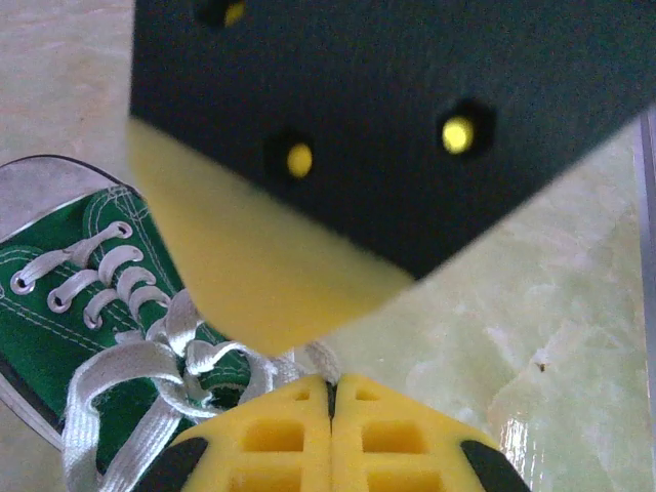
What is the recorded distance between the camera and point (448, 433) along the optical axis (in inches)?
2.56

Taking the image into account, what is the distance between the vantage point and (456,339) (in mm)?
202

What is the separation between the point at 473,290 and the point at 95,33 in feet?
1.225

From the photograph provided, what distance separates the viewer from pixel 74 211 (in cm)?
17.1

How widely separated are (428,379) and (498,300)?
6.6 cm

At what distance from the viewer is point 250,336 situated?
0.066 m

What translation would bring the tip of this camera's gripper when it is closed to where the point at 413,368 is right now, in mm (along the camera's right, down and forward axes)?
(39, 28, 95)

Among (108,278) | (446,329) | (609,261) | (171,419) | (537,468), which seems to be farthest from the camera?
(609,261)

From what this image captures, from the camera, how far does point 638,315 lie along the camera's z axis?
0.226 meters

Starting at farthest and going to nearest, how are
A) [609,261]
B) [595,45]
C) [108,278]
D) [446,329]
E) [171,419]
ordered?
1. [609,261]
2. [446,329]
3. [108,278]
4. [171,419]
5. [595,45]

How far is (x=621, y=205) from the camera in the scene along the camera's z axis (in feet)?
0.942

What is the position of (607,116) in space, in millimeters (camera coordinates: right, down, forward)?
(25, -12, 36)

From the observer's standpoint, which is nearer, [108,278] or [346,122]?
[346,122]

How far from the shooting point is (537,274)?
236 mm

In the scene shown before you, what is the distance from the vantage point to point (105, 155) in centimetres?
25.4

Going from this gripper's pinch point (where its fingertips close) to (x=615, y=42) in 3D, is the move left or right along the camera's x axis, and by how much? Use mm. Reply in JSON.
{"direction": "right", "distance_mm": 24}

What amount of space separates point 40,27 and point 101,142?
0.175m

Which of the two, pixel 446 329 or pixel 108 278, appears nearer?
pixel 108 278

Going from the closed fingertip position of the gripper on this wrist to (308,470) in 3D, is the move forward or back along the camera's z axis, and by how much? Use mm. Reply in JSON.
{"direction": "back", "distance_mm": 39}

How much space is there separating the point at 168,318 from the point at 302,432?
0.056 m

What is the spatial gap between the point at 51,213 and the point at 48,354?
60 mm

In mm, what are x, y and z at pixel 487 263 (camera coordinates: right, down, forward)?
(94, 11, 237)

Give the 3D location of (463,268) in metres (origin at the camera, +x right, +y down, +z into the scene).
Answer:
(0.079, 0.013, 0.233)

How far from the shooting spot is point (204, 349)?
0.352 ft

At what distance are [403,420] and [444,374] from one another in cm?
13.0

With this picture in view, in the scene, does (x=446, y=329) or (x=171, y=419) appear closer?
(x=171, y=419)

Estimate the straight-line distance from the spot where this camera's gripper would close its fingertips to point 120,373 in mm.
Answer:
53
